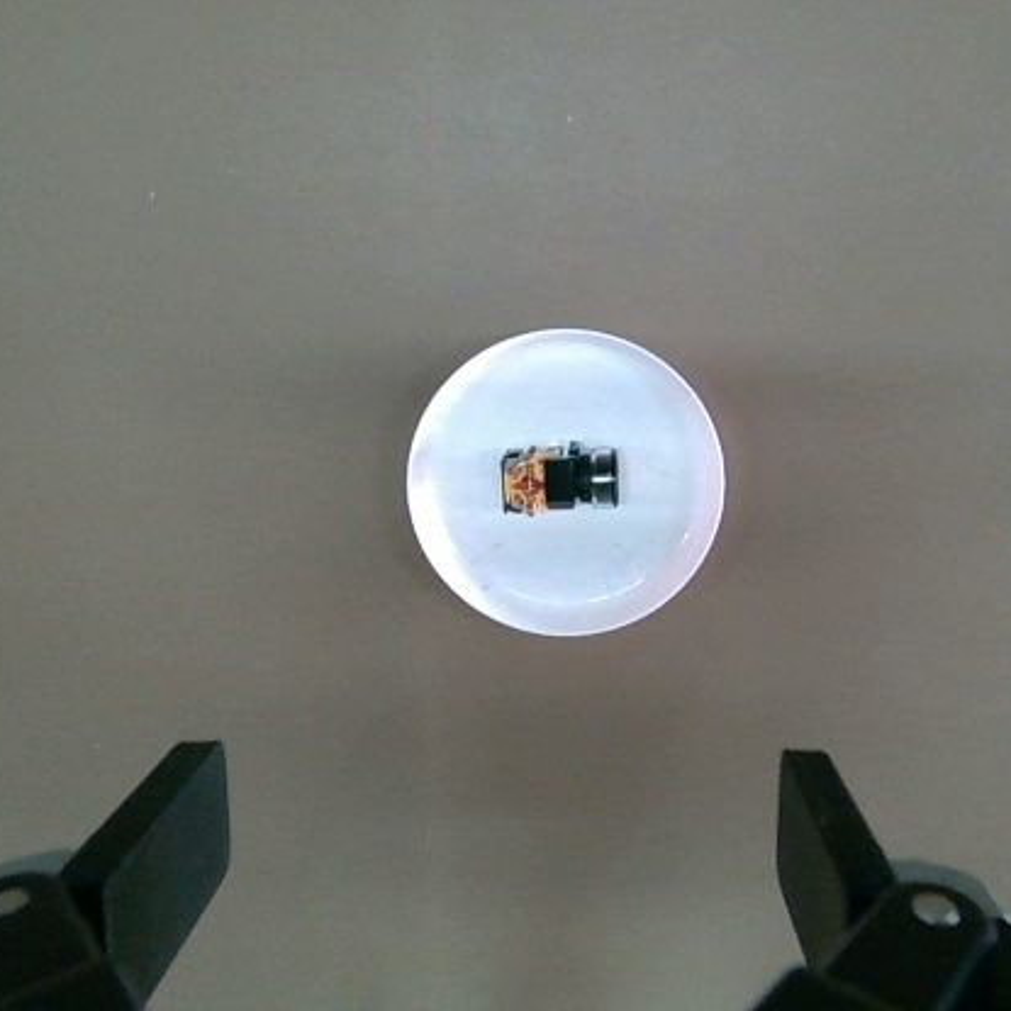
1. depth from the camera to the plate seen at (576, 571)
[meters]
0.576 m.
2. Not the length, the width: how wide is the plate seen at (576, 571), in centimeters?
18.6 cm.
